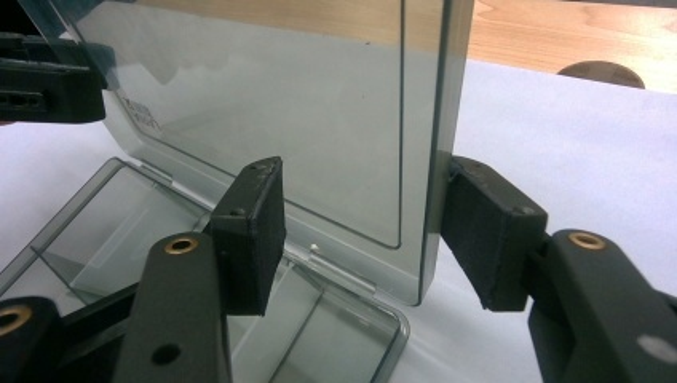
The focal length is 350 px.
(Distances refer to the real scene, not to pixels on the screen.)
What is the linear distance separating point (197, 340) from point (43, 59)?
19.7 centimetres

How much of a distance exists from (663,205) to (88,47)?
279 mm

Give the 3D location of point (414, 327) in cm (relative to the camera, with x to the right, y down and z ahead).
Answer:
(3.5, 6.2, 15.6)

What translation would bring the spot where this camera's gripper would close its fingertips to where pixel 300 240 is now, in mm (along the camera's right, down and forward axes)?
(-25, 14, 37)

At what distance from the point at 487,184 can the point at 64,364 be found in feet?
0.304

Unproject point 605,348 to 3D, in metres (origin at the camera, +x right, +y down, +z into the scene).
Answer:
(0.039, 0.023, 0.051)

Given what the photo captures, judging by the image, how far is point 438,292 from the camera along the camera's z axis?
0.529 feet

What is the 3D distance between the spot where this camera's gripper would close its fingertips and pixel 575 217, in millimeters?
114

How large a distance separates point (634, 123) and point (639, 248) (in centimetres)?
7.1

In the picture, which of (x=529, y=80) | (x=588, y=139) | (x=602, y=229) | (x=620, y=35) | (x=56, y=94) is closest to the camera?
(x=56, y=94)

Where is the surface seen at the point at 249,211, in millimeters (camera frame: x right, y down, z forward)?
(-19, 4, 73)

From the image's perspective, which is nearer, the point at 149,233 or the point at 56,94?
the point at 56,94

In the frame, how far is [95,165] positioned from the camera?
0.277 meters

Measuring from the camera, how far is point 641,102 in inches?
7.23

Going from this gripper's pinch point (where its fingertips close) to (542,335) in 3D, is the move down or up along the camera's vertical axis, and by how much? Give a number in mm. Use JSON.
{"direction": "down", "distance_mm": 24}

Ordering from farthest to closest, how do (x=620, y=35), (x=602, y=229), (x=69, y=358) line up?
(x=620, y=35) → (x=602, y=229) → (x=69, y=358)

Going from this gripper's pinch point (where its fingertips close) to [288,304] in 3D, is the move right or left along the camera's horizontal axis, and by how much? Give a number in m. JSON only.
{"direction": "left", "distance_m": 0.030}

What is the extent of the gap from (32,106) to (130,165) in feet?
0.256

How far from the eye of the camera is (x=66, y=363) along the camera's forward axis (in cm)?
6.0

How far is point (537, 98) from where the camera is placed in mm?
202

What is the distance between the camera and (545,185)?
174 mm

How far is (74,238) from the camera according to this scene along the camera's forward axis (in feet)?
0.647

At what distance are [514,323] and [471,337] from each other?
0.75 inches

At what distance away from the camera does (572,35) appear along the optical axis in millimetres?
247

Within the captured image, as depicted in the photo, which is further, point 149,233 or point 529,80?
point 529,80

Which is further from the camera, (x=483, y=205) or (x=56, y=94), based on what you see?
(x=56, y=94)

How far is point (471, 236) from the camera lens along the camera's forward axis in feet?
0.282
